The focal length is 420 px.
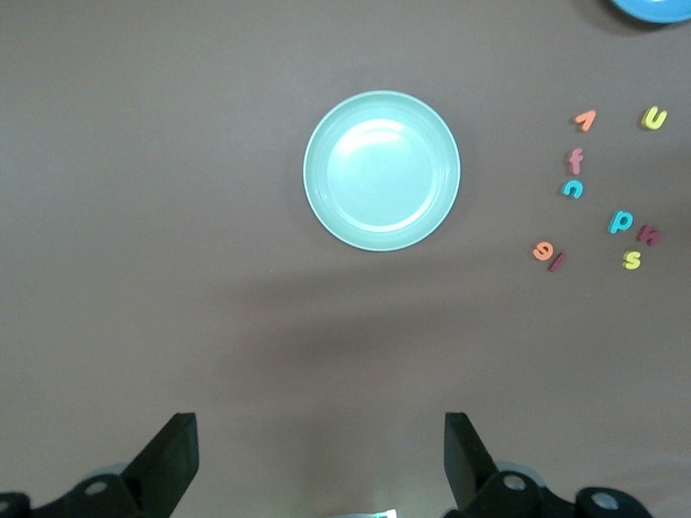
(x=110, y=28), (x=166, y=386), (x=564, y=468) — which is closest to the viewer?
(x=110, y=28)

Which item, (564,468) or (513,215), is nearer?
(513,215)

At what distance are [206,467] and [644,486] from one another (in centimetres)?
68.5

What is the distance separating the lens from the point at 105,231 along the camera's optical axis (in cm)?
55.8

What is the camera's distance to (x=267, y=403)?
0.614 meters

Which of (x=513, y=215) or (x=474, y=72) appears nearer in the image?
(x=474, y=72)

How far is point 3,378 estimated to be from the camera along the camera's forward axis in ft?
1.964

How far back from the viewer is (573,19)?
514 millimetres

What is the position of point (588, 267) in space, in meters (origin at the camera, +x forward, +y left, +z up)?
(0.581, -0.336, -0.005)

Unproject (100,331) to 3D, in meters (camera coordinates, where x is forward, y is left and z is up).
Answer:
(0.587, 0.350, -0.096)

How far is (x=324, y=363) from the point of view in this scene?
23.73 inches

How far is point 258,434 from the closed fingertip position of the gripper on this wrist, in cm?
51.5

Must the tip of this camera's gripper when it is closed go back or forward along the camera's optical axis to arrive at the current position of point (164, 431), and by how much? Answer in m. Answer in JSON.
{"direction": "back", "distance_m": 0.031}

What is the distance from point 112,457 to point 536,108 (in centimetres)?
78.2

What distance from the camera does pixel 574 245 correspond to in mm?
575

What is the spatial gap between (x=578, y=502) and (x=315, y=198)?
46.6 cm

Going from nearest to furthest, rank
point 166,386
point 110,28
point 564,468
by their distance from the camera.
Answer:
1. point 110,28
2. point 166,386
3. point 564,468

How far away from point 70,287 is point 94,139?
0.672 feet

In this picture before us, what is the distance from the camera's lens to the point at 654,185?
560 mm

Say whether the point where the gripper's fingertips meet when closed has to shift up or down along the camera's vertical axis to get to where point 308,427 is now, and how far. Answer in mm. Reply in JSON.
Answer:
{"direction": "down", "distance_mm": 183}

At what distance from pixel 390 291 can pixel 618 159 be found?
0.351 m

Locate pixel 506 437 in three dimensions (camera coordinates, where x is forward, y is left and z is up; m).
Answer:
(0.634, -0.241, -0.265)

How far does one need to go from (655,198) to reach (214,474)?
0.752 metres

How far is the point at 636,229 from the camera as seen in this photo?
0.572 metres

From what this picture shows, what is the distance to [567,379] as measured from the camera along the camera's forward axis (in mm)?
616

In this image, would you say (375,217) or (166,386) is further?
(166,386)

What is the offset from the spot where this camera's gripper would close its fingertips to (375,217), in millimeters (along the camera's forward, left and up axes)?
(388, -45, 123)
